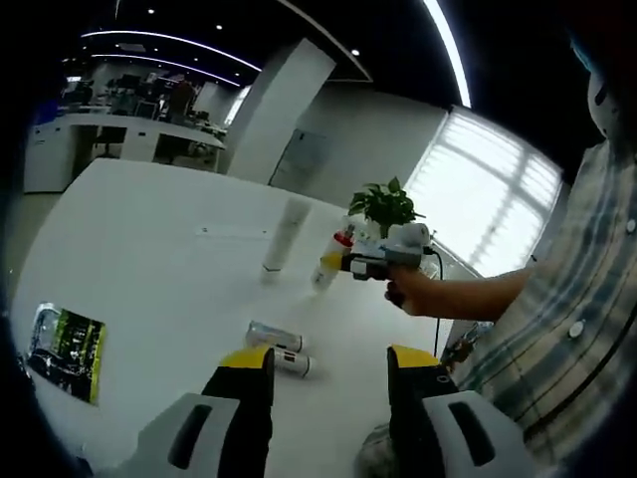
How far away from the viewer does the spot at column 230, row 173 sit?
(a) 242 centimeters
(b) 343 centimeters
(c) 170 centimeters

(a)

How far is the spot at column 294, row 151 from me, looking through this camera?
(a) 323 centimeters
(b) 222 centimeters

(a)

How far from the camera would you say the white tube seen at column 286, row 232 is?
(a) 39 centimeters
(b) 12 centimeters
(c) 21 centimeters

(a)

